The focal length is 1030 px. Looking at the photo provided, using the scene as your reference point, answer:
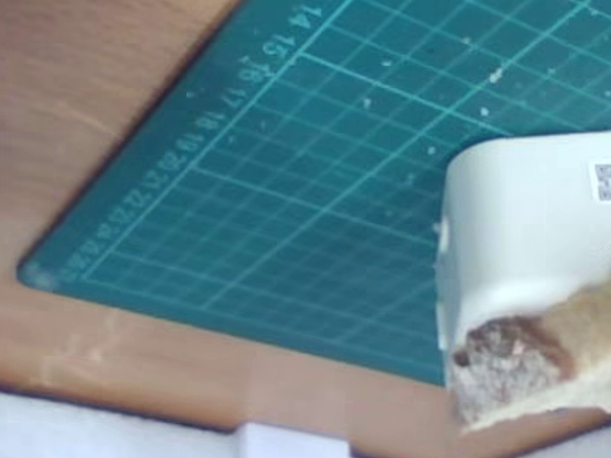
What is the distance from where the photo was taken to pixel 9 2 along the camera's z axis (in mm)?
301

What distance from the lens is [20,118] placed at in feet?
1.144

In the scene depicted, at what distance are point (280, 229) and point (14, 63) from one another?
0.126 meters

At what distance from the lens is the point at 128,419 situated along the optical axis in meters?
0.589

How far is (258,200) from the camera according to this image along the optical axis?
15.34 inches

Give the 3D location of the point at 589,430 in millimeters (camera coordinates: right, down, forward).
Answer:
(167, 119, 622)

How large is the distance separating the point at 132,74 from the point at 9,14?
0.140 feet

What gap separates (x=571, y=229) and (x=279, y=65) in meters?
0.105

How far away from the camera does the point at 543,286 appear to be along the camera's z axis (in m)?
0.327

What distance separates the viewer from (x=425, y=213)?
1.302 feet

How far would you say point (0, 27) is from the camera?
0.311 meters

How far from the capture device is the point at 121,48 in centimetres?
32.0

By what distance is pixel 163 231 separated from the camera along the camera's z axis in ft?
1.342

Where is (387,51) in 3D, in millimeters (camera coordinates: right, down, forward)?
(24, -53, 317)

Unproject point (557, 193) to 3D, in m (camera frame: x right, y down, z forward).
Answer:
(0.080, -0.011, 0.342)
